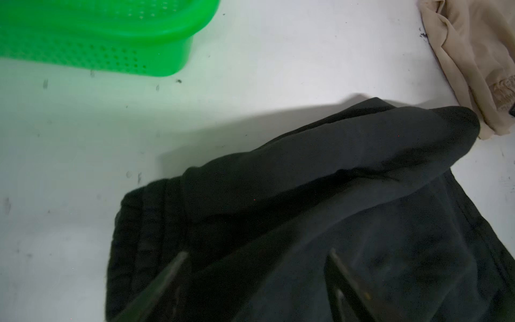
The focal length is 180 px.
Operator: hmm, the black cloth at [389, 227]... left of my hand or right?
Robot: right
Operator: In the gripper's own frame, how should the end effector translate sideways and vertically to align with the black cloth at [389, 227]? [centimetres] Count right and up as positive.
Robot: 14.6, -6.5
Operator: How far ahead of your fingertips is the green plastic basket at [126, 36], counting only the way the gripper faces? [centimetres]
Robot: 6.7
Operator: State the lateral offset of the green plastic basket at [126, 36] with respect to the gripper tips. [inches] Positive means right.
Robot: -3.0
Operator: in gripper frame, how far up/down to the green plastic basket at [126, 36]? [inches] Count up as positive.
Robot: 3.9
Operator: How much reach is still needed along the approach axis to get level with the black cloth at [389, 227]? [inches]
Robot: 3.2
